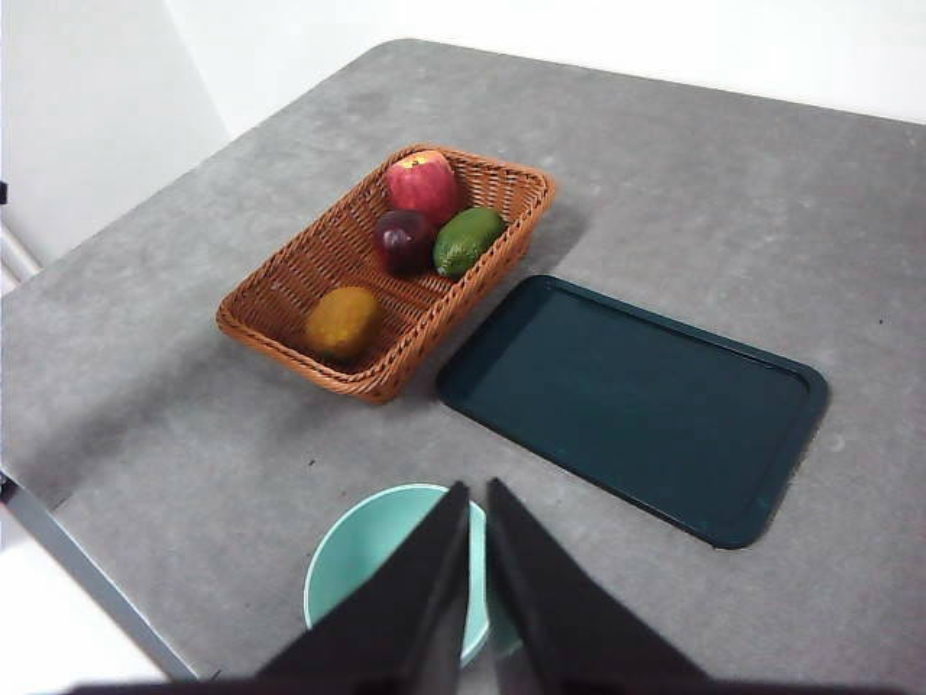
| the black tray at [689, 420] distance (gripper tips) | 15.3 inches |
